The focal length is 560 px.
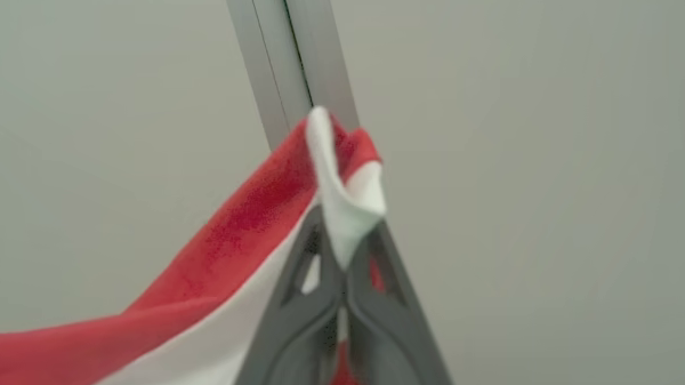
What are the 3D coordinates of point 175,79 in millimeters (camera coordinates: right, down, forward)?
(-120, -81, 400)

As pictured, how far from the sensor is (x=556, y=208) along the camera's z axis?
37.5cm

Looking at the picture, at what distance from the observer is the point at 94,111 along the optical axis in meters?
0.420

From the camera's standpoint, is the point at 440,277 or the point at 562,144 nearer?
the point at 562,144

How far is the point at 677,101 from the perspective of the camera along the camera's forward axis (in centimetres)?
33.8

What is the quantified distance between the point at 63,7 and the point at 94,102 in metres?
0.070

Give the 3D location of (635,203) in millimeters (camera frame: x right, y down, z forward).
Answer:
(193, 7, 363)

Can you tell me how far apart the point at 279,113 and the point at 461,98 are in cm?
12.7

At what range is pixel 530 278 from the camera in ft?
1.293

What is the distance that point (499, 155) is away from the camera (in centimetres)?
37.2

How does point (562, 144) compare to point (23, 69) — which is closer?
point (562, 144)

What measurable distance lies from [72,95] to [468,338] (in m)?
0.350

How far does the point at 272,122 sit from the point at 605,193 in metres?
0.233

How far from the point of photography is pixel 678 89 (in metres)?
0.336

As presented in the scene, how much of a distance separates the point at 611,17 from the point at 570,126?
0.069 metres

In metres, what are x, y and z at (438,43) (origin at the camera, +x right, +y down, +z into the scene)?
(0.062, -0.095, 0.356)

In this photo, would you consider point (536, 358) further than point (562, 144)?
Yes

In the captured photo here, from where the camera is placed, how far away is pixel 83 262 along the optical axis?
461 mm

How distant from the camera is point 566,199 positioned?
1.219 ft

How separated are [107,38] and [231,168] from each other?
5.04 inches

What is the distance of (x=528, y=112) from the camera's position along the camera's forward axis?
359 millimetres
